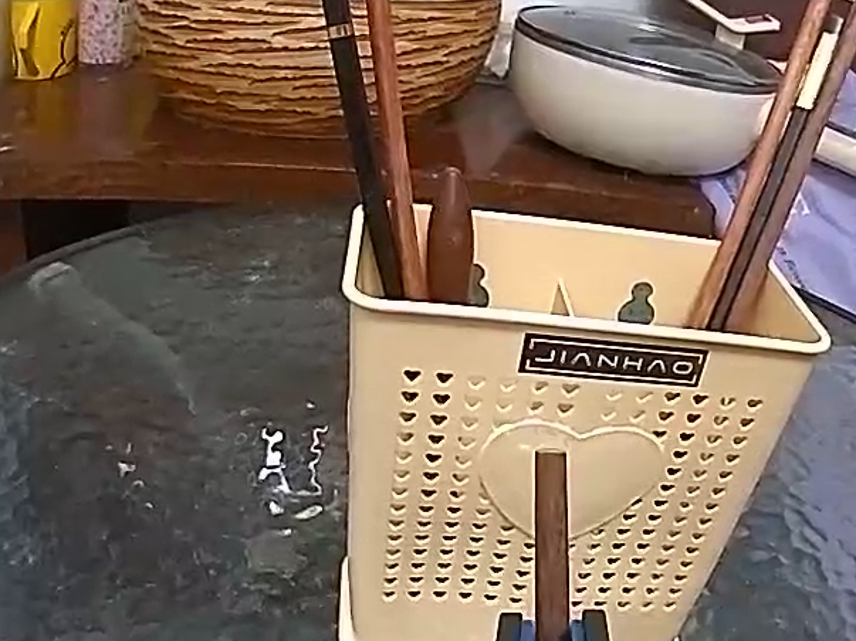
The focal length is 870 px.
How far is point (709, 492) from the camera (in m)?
0.283
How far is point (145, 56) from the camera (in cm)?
73.8
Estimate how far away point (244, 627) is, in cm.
31.6
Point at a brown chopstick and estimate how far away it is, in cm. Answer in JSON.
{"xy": [403, 216], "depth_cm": 27.3}
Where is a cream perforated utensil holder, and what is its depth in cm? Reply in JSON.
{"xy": [577, 358], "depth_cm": 24.1}
